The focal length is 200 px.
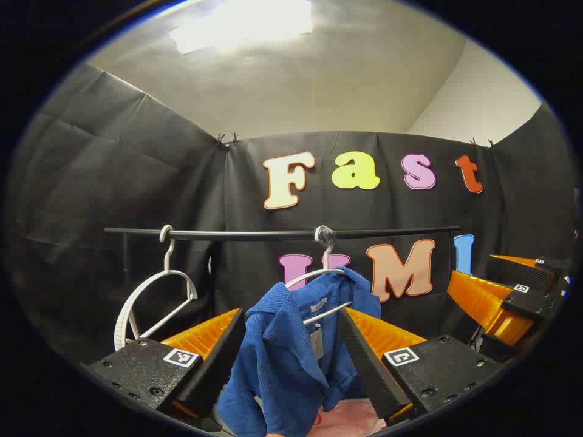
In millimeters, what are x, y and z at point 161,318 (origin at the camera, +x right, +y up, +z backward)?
(-484, -420, -513)

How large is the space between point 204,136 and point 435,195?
1253mm

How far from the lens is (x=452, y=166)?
77.0cm

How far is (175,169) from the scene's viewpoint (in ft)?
2.317

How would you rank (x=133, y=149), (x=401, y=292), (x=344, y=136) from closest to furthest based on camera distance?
(x=133, y=149)
(x=401, y=292)
(x=344, y=136)

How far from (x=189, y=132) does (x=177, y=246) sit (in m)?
0.633

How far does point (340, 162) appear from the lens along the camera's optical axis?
90.1cm

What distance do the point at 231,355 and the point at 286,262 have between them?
74.4 centimetres

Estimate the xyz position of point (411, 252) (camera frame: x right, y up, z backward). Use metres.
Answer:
(0.517, -0.166, -0.712)

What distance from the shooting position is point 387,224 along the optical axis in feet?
2.557

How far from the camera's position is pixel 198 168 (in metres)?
0.855

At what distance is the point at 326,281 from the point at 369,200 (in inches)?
23.55

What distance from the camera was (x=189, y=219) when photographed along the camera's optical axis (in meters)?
0.770

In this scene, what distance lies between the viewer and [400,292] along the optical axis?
68.6cm

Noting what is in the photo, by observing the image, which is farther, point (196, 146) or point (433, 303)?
point (196, 146)

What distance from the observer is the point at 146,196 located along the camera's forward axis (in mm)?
558

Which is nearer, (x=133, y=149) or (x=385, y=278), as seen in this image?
(x=133, y=149)

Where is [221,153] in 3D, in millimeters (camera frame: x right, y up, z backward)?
(-420, 446, -1064)

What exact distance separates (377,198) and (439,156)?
1.746 ft

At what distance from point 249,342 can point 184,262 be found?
69.5 centimetres

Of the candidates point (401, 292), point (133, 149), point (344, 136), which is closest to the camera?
point (133, 149)

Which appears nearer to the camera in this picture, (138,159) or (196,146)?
(138,159)

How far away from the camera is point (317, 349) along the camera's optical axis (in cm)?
26.0
